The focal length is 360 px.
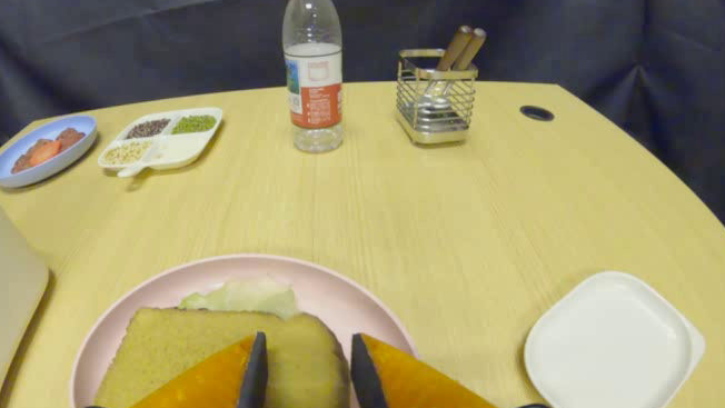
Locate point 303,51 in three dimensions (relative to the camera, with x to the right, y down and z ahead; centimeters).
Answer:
(-5.6, -17.4, 32.4)

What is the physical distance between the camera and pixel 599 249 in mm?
277

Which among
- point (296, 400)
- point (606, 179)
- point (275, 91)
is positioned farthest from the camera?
point (275, 91)

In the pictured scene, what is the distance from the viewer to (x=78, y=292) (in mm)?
225

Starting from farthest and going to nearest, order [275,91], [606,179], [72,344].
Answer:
[275,91], [606,179], [72,344]

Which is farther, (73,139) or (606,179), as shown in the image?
(73,139)

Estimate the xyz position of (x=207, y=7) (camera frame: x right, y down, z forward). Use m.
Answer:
(-0.300, -0.452, 0.562)

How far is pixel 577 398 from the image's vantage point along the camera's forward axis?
159 millimetres

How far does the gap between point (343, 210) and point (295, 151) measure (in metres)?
0.131

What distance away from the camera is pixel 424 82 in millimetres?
365

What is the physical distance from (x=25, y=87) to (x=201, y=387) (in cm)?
98.4

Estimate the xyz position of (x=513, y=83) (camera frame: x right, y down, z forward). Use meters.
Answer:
(0.303, -0.262, 0.622)

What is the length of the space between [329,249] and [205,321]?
0.147 m

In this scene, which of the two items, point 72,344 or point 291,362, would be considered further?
point 72,344

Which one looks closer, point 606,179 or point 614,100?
point 606,179

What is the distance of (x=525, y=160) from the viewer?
39.6 centimetres

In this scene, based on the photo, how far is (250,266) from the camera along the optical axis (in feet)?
0.739

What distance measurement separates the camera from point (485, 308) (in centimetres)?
23.9

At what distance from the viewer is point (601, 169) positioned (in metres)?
0.382

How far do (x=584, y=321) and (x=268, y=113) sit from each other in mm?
488

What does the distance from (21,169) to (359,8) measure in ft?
2.290

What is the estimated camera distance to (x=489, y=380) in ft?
0.625
